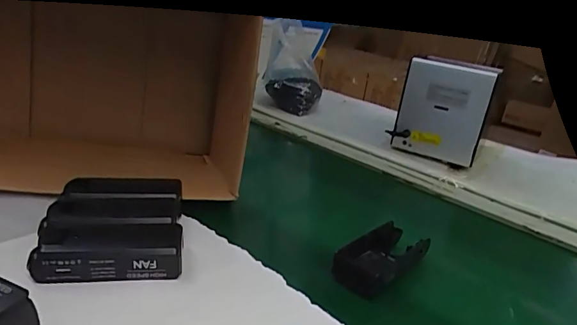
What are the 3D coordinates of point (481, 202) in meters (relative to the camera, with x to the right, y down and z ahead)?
(0.242, 0.050, 0.549)

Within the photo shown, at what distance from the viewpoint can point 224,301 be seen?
1.074 feet

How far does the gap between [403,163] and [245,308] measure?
385mm

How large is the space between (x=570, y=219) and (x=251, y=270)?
41.7 centimetres

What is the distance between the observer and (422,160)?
0.652 metres

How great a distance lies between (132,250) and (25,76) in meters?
0.433

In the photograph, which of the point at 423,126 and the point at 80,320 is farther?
the point at 423,126

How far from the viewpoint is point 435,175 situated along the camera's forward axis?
60.8 centimetres

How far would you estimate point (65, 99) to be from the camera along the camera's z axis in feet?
1.914

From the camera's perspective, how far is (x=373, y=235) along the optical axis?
41.5 cm

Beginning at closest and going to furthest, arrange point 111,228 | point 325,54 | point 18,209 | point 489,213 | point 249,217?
1. point 111,228
2. point 18,209
3. point 489,213
4. point 249,217
5. point 325,54

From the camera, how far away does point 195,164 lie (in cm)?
56.5

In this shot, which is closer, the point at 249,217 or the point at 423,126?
the point at 423,126

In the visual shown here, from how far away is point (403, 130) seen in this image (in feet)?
2.145

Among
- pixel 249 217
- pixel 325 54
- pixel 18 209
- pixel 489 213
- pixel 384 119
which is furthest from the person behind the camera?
pixel 325 54

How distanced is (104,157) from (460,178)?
48.6 centimetres

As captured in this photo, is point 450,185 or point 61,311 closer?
point 61,311

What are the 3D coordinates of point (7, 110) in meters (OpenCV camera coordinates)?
(-0.446, -0.083, 0.696)

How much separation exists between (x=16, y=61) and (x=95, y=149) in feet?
0.600

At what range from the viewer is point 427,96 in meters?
0.613

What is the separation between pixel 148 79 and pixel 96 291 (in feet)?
0.594

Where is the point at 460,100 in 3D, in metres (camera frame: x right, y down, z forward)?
(0.237, -0.086, 0.604)

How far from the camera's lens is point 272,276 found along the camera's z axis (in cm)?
33.9
